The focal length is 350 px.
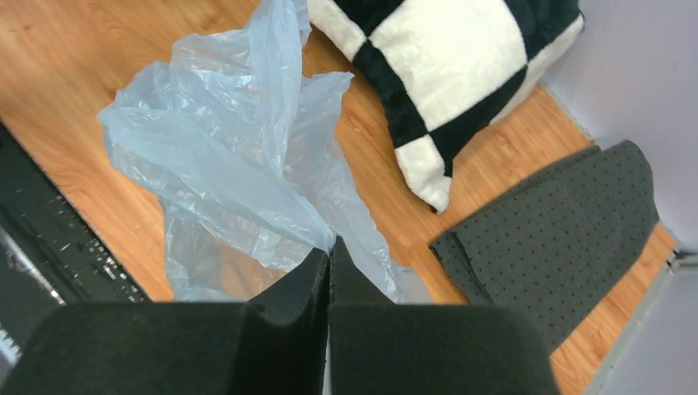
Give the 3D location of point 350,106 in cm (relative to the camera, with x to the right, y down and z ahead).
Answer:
(0.7, -13.5, 53.8)

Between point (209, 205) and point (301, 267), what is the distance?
8.3 centimetres

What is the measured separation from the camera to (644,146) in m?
0.61

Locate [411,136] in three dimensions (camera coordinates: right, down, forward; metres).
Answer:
(0.085, -0.076, 0.452)

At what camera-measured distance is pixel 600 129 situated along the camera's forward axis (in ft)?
2.11

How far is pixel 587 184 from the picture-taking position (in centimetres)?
57.3

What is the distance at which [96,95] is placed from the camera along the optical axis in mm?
449

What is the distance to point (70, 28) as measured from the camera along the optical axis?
0.46 metres

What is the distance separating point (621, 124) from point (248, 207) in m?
0.71

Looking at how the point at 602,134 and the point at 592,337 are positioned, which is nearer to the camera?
the point at 592,337

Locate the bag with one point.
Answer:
(230, 157)

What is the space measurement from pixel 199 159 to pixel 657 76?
26.62 inches

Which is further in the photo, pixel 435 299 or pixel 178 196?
pixel 435 299

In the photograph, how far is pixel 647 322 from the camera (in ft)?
1.99

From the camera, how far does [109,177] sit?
0.43m

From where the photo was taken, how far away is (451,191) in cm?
54.9

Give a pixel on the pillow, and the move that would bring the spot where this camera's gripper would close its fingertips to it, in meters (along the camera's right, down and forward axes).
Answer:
[445, 58], offset (0.122, -0.179, 0.260)

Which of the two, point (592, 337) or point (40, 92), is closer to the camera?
point (40, 92)

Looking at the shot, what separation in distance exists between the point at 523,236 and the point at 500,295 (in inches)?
3.95
